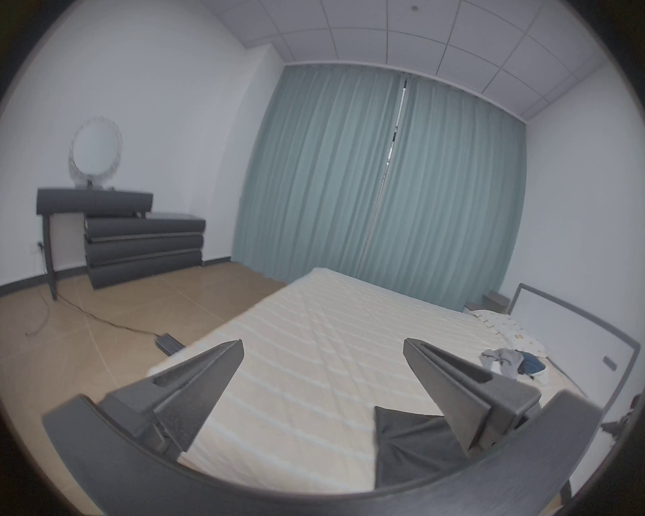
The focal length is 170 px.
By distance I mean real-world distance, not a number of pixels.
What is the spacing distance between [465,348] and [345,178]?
174.6 cm

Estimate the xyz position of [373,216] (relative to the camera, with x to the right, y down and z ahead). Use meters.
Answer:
(0.526, -0.422, 1.699)

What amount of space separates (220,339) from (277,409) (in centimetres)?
26.2

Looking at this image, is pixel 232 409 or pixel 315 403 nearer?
pixel 232 409

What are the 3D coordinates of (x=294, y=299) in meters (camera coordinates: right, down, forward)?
(-0.131, 0.206, 0.862)

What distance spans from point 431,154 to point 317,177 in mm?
1236

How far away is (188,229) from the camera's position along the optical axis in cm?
153.3

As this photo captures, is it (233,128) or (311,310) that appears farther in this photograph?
(233,128)

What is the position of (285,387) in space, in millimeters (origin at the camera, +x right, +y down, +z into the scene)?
(-89, 323, 370)

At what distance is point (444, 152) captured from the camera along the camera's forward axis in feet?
4.590

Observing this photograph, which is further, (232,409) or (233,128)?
(233,128)

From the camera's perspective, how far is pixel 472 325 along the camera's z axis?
41.36 inches

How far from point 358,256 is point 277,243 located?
0.943 m

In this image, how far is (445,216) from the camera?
150.9 cm

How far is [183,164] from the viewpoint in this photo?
1.466 metres

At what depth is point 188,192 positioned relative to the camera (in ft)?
5.489

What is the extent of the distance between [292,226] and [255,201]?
604 millimetres

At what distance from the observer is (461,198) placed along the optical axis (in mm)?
1430

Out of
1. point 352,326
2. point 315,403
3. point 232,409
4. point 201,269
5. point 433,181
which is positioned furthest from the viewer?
point 201,269

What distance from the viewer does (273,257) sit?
81.11 inches

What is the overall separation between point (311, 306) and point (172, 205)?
193.6 cm

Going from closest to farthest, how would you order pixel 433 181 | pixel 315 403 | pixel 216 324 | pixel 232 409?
1. pixel 232 409
2. pixel 315 403
3. pixel 216 324
4. pixel 433 181

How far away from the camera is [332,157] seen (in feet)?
5.627
